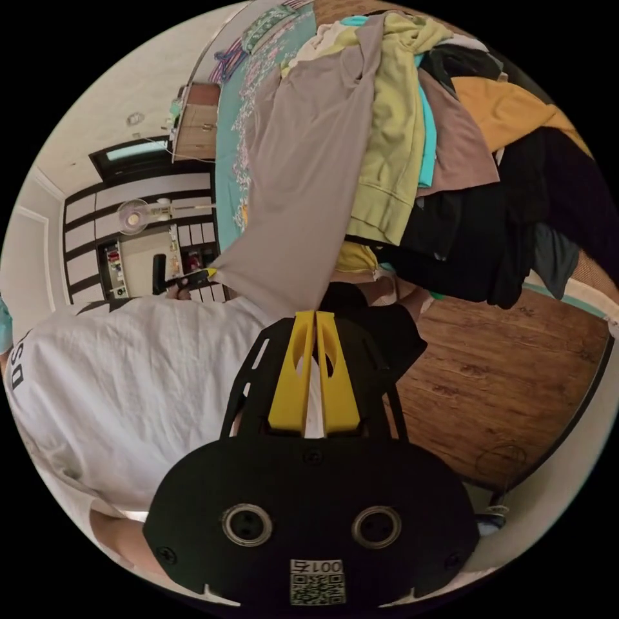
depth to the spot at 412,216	27 cm
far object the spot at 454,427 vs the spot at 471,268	the spot at 454,427
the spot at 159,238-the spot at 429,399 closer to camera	the spot at 429,399
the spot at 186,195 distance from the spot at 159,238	94 cm
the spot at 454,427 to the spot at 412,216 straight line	150 cm
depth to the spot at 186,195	236 cm
